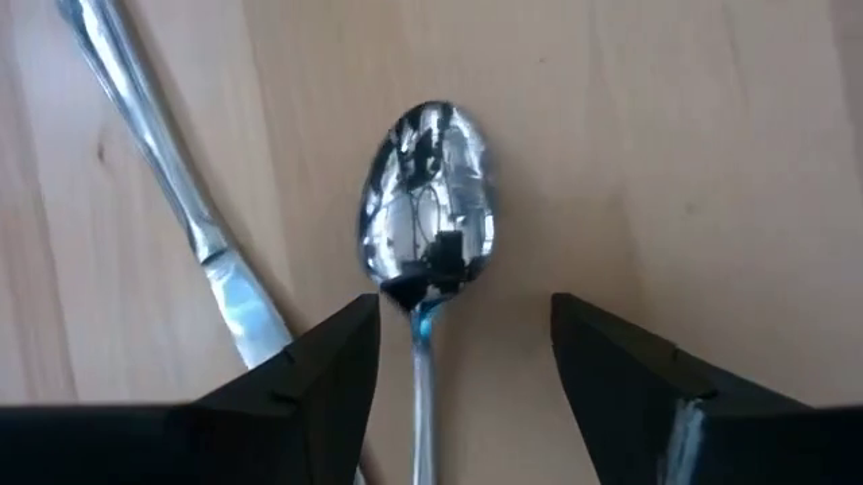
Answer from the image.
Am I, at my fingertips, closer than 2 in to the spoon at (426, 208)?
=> Yes.
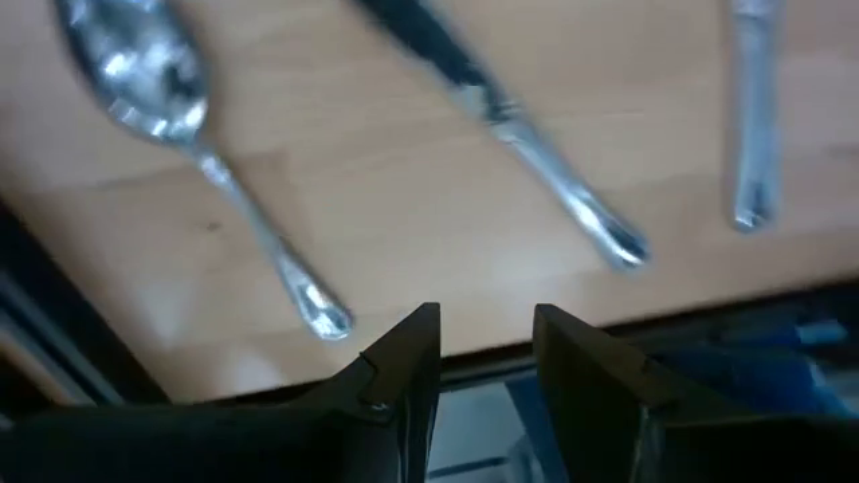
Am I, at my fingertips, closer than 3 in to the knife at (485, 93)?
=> No.
